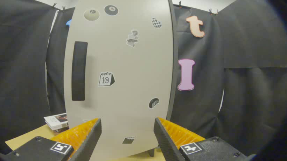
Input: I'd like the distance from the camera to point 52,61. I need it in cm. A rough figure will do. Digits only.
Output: 85
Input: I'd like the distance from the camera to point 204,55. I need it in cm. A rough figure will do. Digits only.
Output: 96
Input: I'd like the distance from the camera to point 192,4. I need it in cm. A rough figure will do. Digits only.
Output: 92
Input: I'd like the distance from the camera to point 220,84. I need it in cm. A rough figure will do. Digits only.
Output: 97
